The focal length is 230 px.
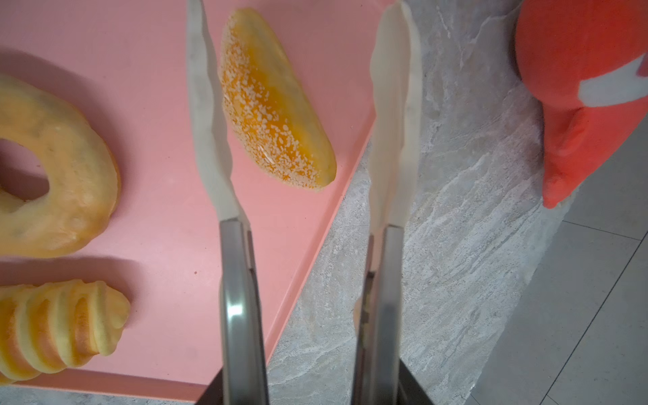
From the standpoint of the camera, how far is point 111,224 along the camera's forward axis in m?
0.176

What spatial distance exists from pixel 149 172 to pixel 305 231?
5.21 inches

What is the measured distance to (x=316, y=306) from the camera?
0.815 ft

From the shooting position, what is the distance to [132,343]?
0.207m

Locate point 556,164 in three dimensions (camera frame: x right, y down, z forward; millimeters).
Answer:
(255, -54, 238)

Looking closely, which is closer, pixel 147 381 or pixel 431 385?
pixel 147 381

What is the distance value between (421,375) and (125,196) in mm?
404

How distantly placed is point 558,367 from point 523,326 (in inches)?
2.32

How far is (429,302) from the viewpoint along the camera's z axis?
0.289 metres

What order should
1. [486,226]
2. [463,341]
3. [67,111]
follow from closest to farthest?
[67,111] < [486,226] < [463,341]

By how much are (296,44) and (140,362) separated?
294mm

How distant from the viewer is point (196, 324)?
0.216 metres

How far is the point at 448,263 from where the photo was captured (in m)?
0.278

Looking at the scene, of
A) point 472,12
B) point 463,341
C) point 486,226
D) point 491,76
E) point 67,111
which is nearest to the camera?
point 67,111

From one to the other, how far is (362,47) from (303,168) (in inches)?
4.61

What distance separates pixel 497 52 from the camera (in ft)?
0.711

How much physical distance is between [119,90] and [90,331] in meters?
0.159

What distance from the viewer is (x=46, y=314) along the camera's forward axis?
0.152 meters

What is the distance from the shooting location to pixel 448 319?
0.306 m

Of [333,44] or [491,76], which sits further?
[491,76]

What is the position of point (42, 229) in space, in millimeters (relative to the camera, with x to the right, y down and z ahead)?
(-172, 5, 145)

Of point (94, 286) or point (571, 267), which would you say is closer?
point (94, 286)

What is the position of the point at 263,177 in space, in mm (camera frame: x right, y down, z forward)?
(-42, -33, 193)
